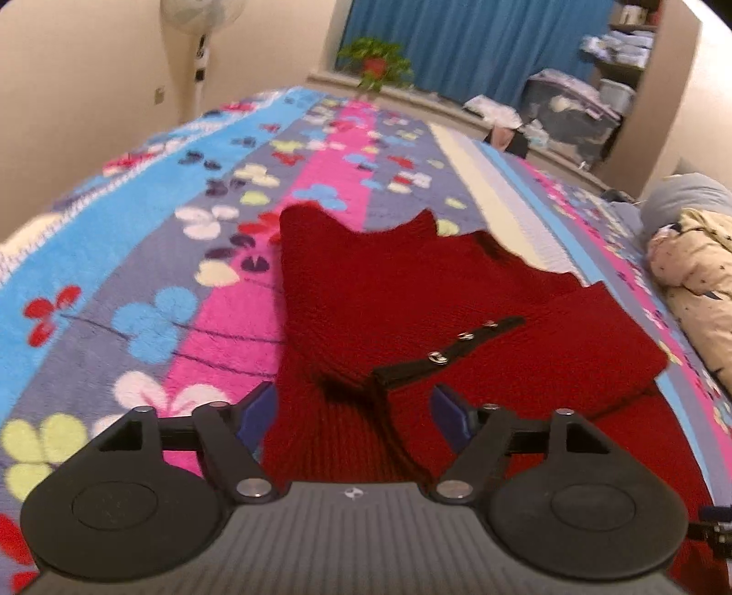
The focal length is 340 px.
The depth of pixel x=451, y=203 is 21.8 inches.
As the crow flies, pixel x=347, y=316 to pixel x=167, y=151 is 17.1 inches.
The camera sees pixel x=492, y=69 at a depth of 72.3 inches.
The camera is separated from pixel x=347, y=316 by 9.3 inches.
